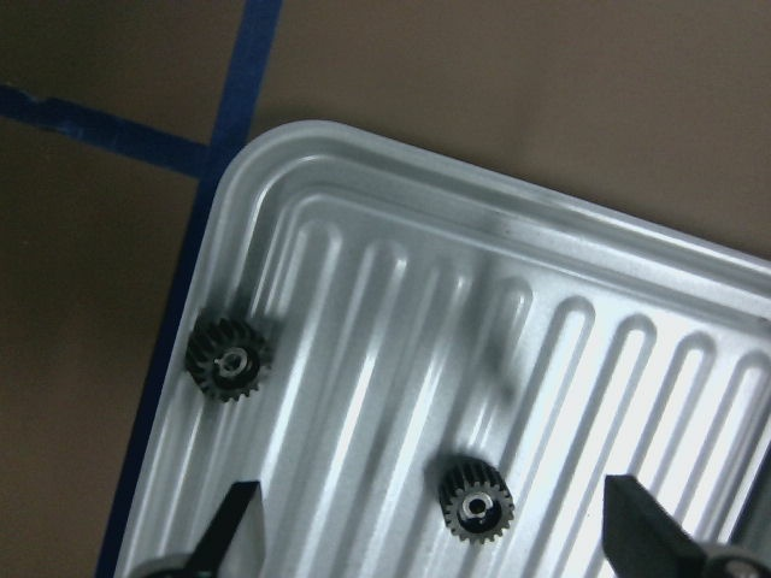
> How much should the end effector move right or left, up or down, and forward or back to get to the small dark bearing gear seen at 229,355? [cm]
left 5.6; up 3.9; forward 0.1
